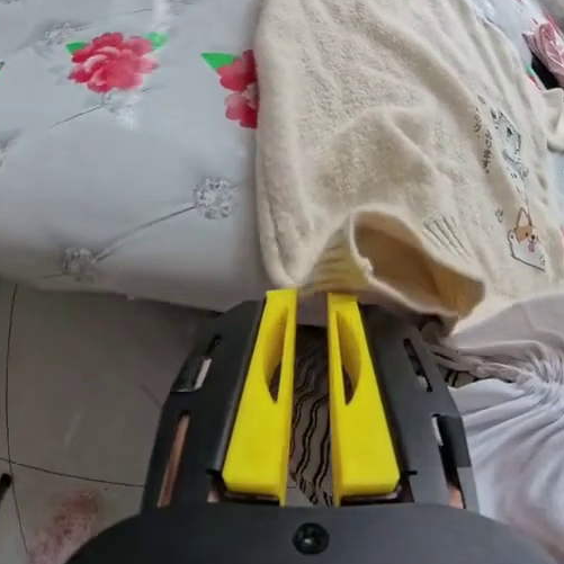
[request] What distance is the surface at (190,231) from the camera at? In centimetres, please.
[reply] The depth is 24.0 cm.
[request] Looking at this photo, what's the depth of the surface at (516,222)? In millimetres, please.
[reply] The camera is 413 mm from the surface at (516,222).
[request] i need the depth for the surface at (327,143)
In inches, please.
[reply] About 11.3 in from the camera.
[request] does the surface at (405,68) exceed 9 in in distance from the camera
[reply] yes
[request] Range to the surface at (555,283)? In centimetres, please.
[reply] Somewhere near 44.6 cm.
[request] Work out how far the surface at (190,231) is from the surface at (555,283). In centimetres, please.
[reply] approx 61.5 cm
